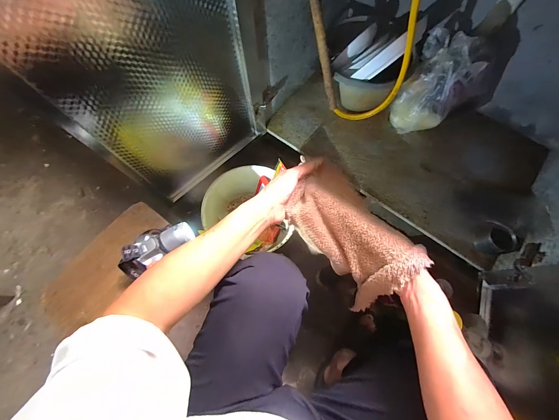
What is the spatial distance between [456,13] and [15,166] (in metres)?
1.533

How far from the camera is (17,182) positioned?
91.9cm

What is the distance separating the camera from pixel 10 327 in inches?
28.30

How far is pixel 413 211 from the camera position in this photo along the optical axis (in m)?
0.710

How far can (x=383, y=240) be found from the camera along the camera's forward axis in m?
0.366

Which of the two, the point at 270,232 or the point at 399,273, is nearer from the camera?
the point at 399,273

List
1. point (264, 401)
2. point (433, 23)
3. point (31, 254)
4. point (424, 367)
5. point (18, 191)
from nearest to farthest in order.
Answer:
point (424, 367)
point (264, 401)
point (433, 23)
point (31, 254)
point (18, 191)

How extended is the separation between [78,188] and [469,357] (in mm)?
1208

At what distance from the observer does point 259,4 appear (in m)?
0.498

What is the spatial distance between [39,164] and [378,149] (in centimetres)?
125.8

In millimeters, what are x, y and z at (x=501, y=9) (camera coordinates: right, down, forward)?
(539, -487, 593)

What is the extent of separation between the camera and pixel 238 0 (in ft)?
1.473

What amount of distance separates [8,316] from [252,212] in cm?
92.9

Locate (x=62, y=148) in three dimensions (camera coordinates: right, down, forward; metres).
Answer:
(-0.806, -0.227, 0.904)

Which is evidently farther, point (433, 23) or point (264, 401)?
point (433, 23)

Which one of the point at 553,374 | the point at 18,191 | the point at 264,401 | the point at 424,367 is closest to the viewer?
the point at 424,367

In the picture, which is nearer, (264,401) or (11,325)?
(264,401)

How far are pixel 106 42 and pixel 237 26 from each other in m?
0.252

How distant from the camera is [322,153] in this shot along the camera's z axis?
79.6 cm

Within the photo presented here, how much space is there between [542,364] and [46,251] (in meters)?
1.380

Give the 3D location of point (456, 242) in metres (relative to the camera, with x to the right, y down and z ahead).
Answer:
(0.509, 0.093, 0.700)

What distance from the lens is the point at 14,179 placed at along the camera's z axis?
2.993ft

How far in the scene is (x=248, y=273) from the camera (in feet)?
1.172
